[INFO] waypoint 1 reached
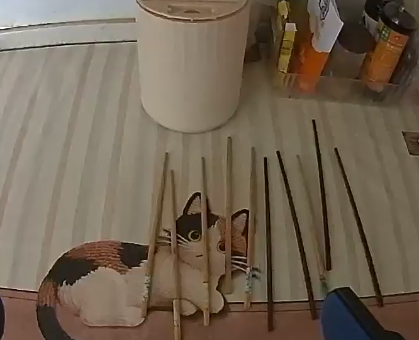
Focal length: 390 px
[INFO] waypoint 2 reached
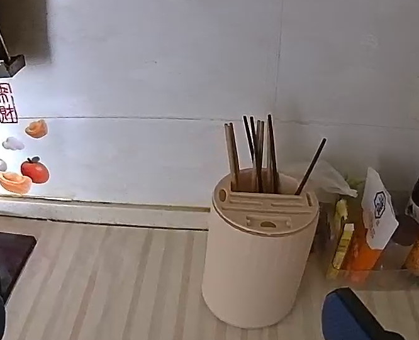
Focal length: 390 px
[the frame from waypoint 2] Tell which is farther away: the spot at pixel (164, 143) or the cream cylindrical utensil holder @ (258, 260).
It would be the spot at pixel (164, 143).

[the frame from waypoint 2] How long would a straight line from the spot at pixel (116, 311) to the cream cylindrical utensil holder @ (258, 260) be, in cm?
Roughly 24.0 centimeters.

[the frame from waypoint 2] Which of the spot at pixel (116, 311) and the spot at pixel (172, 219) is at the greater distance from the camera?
The spot at pixel (172, 219) is more distant.

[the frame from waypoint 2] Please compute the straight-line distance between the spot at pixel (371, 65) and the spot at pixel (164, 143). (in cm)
Roughly 34.8 centimeters in a straight line.

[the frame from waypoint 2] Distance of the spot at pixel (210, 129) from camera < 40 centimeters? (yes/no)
no

